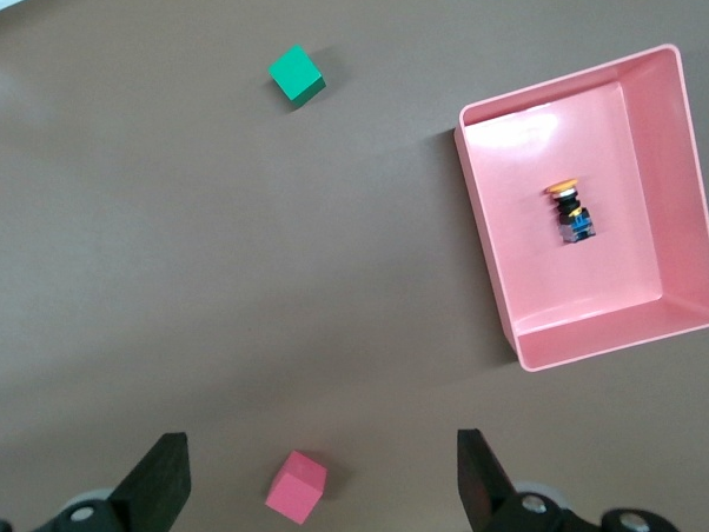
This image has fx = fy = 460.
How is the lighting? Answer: Fairly even, with soft shadows
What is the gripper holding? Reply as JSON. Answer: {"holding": null}
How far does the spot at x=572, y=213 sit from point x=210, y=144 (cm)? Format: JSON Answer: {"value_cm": 48.7}
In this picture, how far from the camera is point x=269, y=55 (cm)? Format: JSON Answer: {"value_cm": 60.2}
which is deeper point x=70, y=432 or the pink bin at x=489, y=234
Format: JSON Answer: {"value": "point x=70, y=432"}
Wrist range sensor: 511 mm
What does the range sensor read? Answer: The wrist range sensor reads 511 mm.
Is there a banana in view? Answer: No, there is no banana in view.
